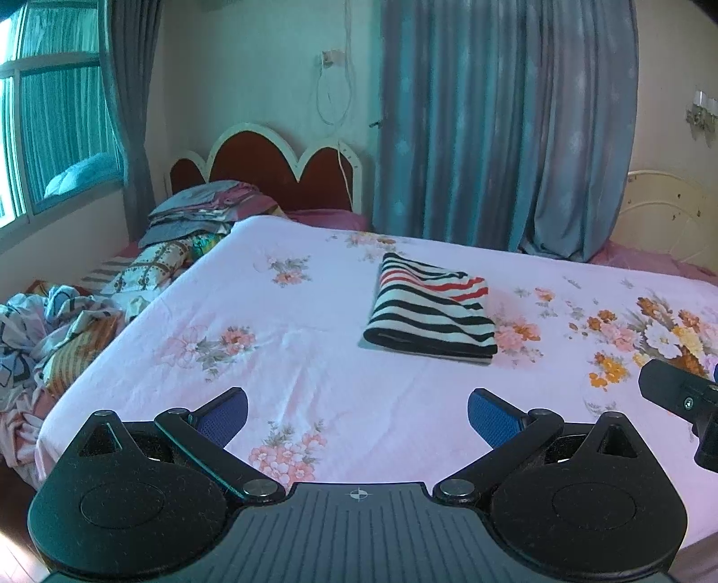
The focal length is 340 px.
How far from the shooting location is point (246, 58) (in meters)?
1.534

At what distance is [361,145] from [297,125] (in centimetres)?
40.6

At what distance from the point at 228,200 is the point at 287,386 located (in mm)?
1290

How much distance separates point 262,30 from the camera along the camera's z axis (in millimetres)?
1426

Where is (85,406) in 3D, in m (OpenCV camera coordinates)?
(-0.445, 0.156, 0.397)

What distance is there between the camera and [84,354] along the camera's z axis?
0.772 m

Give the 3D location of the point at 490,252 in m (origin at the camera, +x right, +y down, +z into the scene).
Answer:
(0.371, -0.164, 0.886)

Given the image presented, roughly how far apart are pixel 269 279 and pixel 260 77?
164.8cm

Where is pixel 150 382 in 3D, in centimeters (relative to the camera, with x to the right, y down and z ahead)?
(-33.5, 11.7, 45.8)

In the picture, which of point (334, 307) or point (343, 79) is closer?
point (334, 307)

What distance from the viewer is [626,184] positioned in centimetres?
136.8

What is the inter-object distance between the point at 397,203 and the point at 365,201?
0.637 ft

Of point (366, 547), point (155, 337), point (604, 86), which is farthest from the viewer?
point (604, 86)

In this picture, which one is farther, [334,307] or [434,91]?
[434,91]

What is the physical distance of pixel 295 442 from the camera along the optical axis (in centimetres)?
39.3

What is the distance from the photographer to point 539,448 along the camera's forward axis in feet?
0.241

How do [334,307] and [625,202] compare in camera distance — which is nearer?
[334,307]

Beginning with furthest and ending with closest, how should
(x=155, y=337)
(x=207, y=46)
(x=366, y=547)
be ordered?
1. (x=207, y=46)
2. (x=155, y=337)
3. (x=366, y=547)

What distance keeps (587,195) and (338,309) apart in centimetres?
171.1

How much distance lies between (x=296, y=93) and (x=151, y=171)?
108.5 centimetres

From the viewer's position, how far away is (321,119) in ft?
5.583

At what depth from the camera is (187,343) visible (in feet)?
1.765

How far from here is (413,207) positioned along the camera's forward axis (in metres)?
1.830
